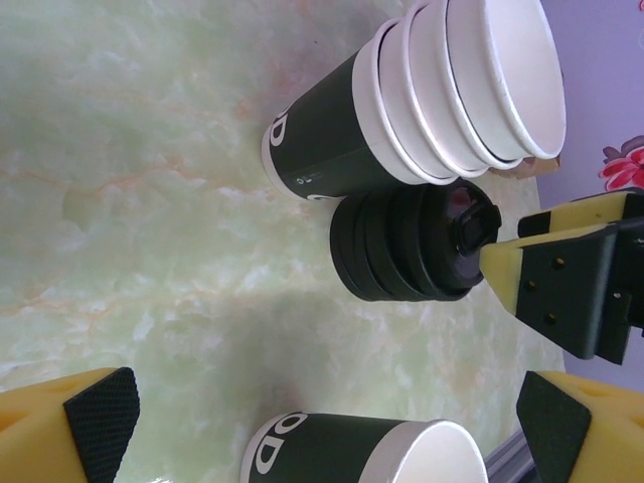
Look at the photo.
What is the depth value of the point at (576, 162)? 0.663 m
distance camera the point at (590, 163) 0.648 m
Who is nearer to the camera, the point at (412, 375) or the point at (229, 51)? the point at (229, 51)
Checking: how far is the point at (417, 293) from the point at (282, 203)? 0.109 m
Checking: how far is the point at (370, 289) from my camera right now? 0.287 m
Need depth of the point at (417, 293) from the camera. 0.261 m
